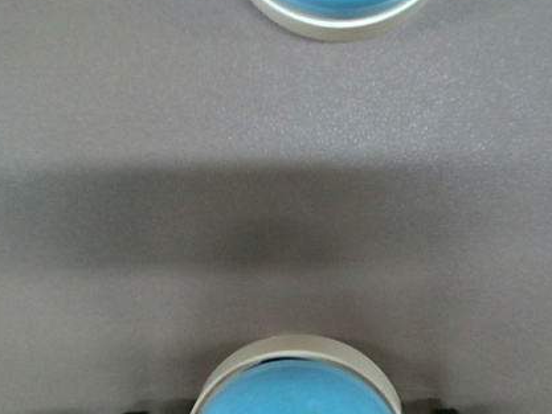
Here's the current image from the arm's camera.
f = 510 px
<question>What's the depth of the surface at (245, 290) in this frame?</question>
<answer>14.7cm</answer>
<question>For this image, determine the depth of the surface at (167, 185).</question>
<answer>14.7cm</answer>
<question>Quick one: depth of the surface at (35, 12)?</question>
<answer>14.7cm</answer>
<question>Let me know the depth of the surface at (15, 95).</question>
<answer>14.9cm</answer>
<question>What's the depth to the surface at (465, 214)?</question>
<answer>13.8cm</answer>
